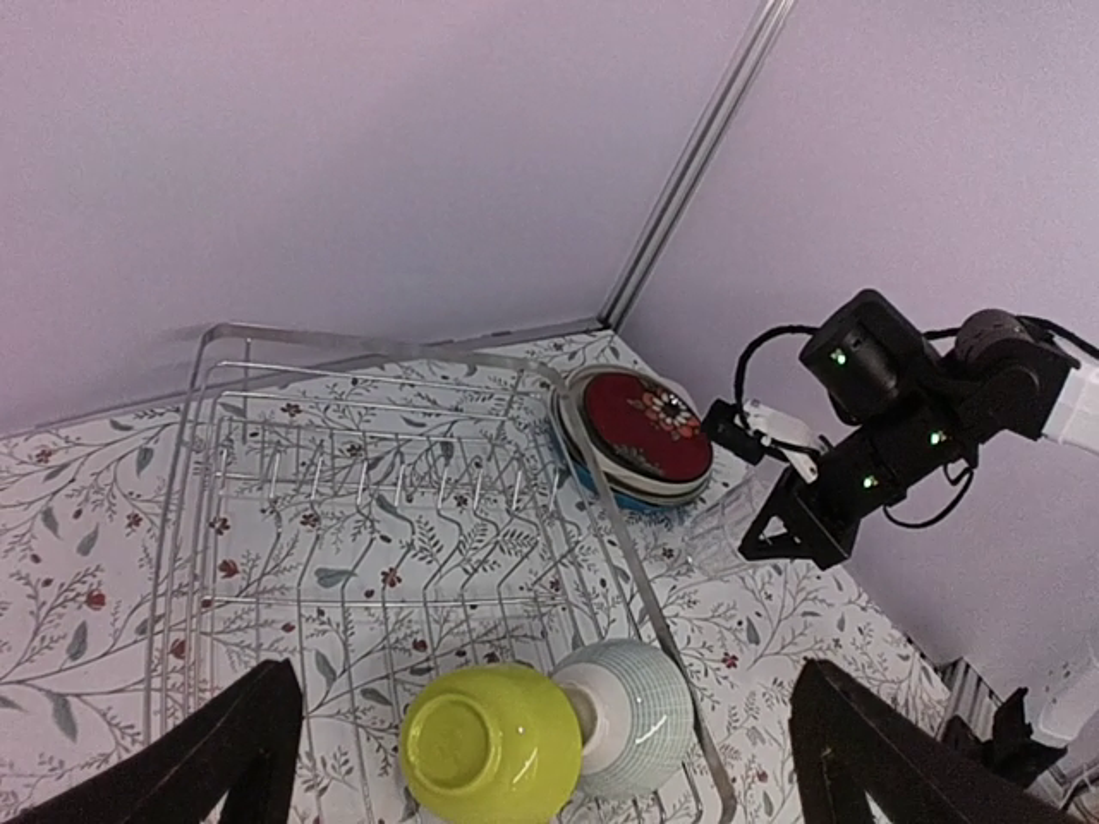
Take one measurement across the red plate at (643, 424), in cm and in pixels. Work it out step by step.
Actual size ≈ 15.8 cm
Edges: (585, 392), (710, 463)
Size in pixels = √((710 - 585)² + (463 - 392)²) = 144 px
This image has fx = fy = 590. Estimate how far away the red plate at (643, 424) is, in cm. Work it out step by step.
Distance = focal length × actual size / size in pixels = 590 × 15.8 / 144 = 64.7 cm
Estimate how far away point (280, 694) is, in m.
0.087
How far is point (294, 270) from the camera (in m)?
0.491
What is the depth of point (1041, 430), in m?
0.270
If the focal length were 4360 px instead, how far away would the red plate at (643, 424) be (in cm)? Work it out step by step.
Distance = focal length × actual size / size in pixels = 4360 × 15.8 / 144 = 478.4 cm
